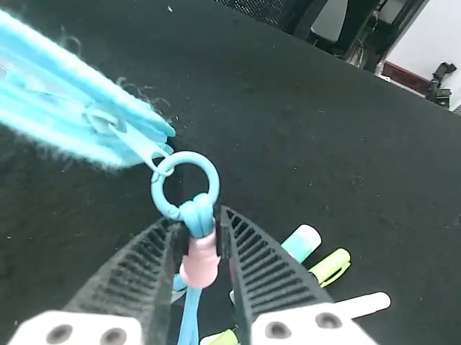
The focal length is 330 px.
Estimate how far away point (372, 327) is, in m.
0.230
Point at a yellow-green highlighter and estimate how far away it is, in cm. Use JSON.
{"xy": [330, 266], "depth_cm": 24.0}
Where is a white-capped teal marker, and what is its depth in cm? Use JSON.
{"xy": [300, 241], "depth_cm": 23.7}
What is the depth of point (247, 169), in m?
0.276
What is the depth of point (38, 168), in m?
0.248
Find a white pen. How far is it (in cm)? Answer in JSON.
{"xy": [361, 305], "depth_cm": 23.2}
